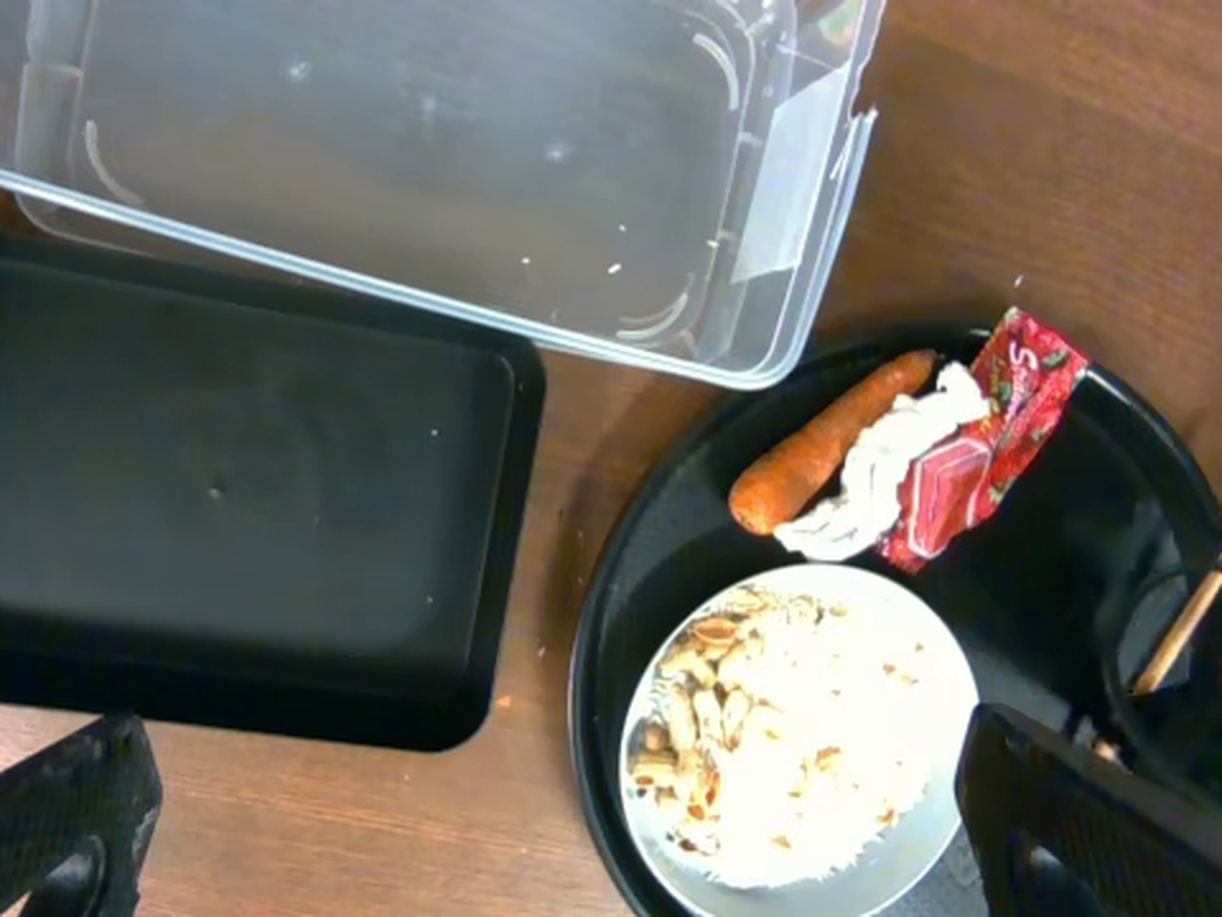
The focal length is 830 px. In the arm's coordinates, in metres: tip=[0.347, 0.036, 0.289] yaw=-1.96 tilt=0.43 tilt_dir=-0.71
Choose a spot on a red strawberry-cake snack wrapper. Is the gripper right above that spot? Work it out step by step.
Red strawberry-cake snack wrapper: pixel (1029, 368)
Spot straight below the gripper: (471, 503)
Gap right in the picture: about 0.272 m
Gap up in the picture: about 0.067 m
Picture right, in the arm's axes = (cos(yaw), sin(yaw)) = (cos(-1.96), sin(-1.96)) = (-0.379, -0.925)
Picture up, in the arm's axes = (-sin(yaw), cos(yaw)) = (0.925, -0.379)
Move = gap right * picture right + gap up * picture up = 0.272 * (-0.379, -0.925) + 0.067 * (0.925, -0.379) = (-0.041, -0.277) m
New position = tip + move = (0.347, 0.036) + (-0.041, -0.277) = (0.306, -0.241) m
Length of the move = sqrt((-0.041)^2 + (-0.277)^2) = 0.280 m
Lined up (within 0.02 m)? 0.280 >= 0.02, so no
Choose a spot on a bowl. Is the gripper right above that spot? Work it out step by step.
Bowl: pixel (899, 854)
Spot straight below the gripper: (471, 503)
Gap right in the picture: about 0.220 m
Gap up in the picture: about -0.183 m
Picture right, in the arm's axes = (cos(yaw), sin(yaw)) = (cos(-1.96), sin(-1.96)) = (-0.379, -0.925)
Picture up, in the arm's axes = (-sin(yaw), cos(yaw)) = (0.925, -0.379)
Move = gap right * picture right + gap up * picture up = 0.220 * (-0.379, -0.925) + (-0.183) * (0.925, -0.379) = (-0.253, -0.134) m
New position = tip + move = (0.347, 0.036) + (-0.253, -0.134) = (0.094, -0.098) m
Length of the move = sqrt((-0.253)^2 + (-0.134)^2) = 0.286 m
Lined up (within 0.02 m)? 0.286 >= 0.02, so no
